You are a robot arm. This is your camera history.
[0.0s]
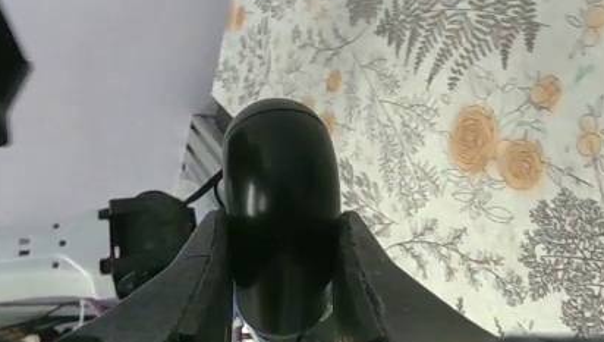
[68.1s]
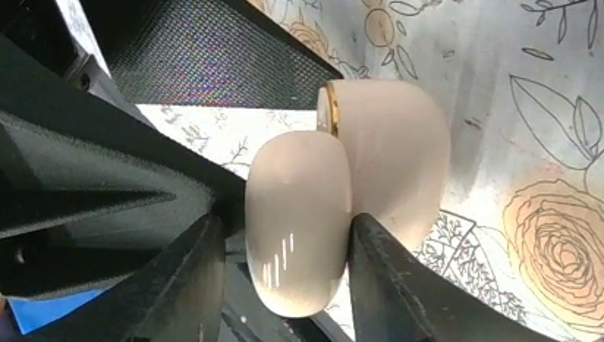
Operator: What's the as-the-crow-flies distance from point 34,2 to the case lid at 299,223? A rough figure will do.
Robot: Approximately 10 cm.
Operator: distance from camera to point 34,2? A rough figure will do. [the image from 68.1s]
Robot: Approximately 18 cm.
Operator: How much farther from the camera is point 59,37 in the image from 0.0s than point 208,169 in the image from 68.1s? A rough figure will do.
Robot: 60 cm.
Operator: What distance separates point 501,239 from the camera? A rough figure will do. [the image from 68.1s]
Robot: Approximately 17 cm.
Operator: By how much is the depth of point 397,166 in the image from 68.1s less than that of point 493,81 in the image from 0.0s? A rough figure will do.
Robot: 21 cm.
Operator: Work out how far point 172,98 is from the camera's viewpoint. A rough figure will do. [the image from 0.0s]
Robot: Approximately 83 cm.
